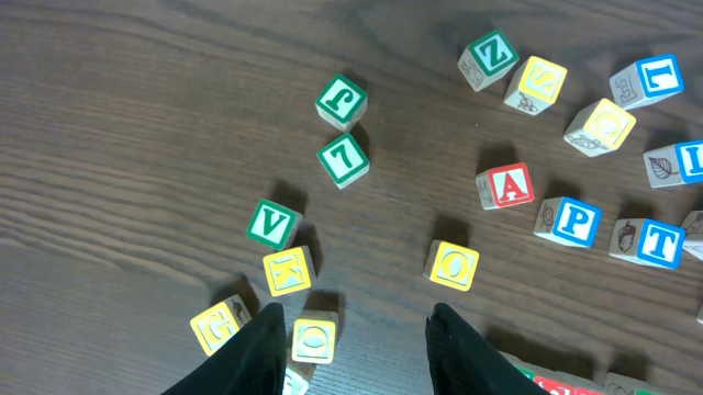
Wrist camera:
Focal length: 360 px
A gripper closing on the yellow-edged block near (289, 268) needs an opening of about 3.3 centimetres.
The estimated distance from the yellow block near (543, 77) to the yellow-edged block near (289, 268) is 23.8 centimetres.
The estimated width of the yellow block near (543, 77) is 3.0 centimetres.
